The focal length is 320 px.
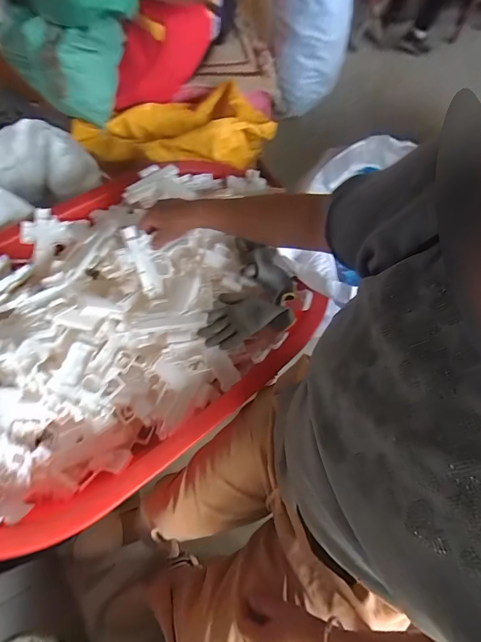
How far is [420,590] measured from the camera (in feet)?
0.704

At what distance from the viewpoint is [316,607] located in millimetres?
459

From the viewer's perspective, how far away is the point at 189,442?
1.760 feet

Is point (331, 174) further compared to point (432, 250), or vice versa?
point (331, 174)

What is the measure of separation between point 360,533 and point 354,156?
65.7 centimetres

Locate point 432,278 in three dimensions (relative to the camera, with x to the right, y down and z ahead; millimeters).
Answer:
(140, -31, 233)

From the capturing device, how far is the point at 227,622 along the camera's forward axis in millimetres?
485

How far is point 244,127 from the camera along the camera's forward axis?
77.2 cm

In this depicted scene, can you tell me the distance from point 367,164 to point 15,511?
87.9 centimetres

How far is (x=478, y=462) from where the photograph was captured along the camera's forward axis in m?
0.189

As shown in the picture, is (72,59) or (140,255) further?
(72,59)

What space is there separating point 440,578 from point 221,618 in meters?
0.435

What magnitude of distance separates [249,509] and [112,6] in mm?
1026

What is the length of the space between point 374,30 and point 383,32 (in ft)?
0.334

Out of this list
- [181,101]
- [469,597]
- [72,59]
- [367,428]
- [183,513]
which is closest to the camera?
[469,597]

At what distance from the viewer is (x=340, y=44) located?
1.554 metres

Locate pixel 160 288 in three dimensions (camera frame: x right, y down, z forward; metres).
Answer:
(-0.158, -0.064, 0.630)

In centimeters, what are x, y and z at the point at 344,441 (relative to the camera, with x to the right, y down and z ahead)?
(9.1, 10.5, 28.1)

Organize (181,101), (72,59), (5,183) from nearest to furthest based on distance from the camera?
(72,59) < (5,183) < (181,101)

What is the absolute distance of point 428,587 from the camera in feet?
0.692

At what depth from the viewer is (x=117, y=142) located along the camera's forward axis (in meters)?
0.808

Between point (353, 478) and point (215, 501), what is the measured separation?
1.146 ft
